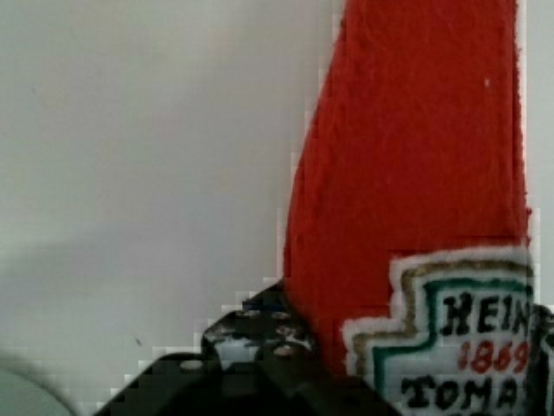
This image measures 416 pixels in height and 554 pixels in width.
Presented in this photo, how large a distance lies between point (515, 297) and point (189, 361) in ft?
0.233

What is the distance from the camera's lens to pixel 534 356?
12.1cm

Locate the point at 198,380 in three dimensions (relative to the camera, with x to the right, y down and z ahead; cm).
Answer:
(-1.5, 3.2, 9.9)

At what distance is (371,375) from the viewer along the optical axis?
0.379ft

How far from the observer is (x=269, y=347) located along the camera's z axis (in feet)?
0.367

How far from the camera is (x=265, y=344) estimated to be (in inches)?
4.47

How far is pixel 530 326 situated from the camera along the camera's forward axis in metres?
0.123

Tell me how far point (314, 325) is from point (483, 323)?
37 mm

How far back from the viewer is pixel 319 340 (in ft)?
0.391

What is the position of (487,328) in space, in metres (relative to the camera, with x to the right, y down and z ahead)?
(0.046, 0.026, 0.117)

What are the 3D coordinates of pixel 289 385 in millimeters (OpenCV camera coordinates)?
(2, 32, 96)

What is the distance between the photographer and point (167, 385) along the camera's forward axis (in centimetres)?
9.8

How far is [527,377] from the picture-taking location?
0.119m

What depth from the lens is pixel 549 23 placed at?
19.1 cm
